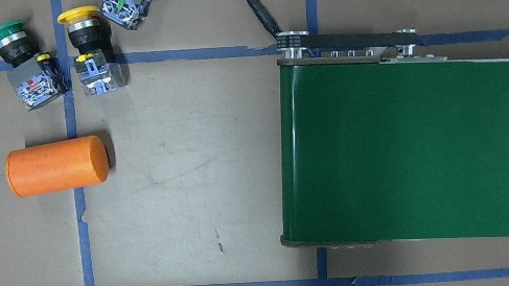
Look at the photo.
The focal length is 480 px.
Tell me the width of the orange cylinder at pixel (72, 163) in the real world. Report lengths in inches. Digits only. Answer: 1.7
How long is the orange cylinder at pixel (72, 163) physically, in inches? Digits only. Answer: 3.5
